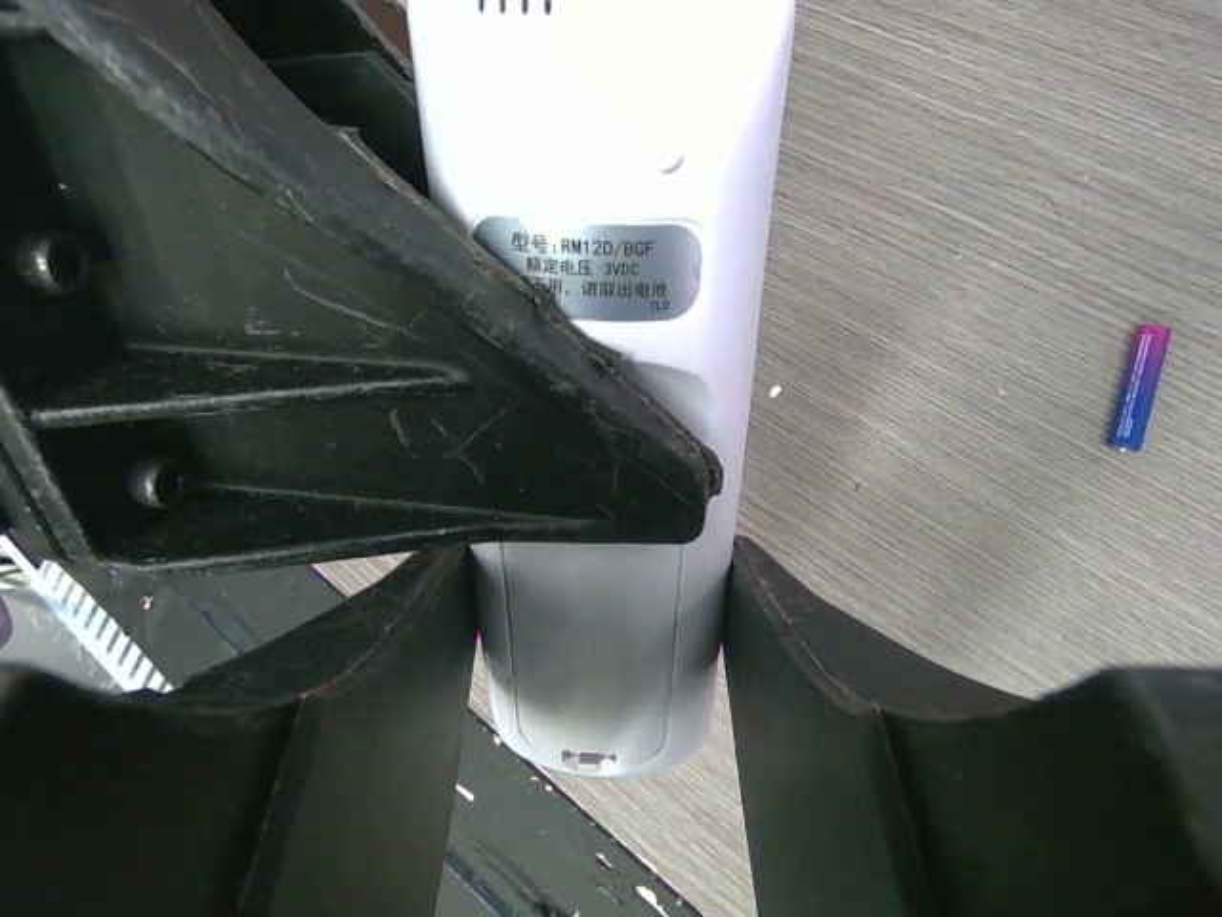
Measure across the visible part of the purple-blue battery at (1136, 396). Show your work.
Physical span: about 4.3 cm
Edge pixels: (1123, 450), (1155, 324)
Span in the image = sqrt((1155 - 1123)^2 + (450 - 324)^2) = 130 px
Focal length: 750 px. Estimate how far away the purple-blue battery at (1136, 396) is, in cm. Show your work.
Distance from the camera = focal length * physical span / span in the image = 750 * 4.3 / 130 = 24.8 cm
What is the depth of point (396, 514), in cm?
9.9
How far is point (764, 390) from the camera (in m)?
0.30
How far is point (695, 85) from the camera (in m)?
0.08
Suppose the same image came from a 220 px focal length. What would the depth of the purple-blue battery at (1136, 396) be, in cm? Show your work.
Distance from the camera = focal length * physical span / span in the image = 220 * 4.3 / 130 = 7.3 cm
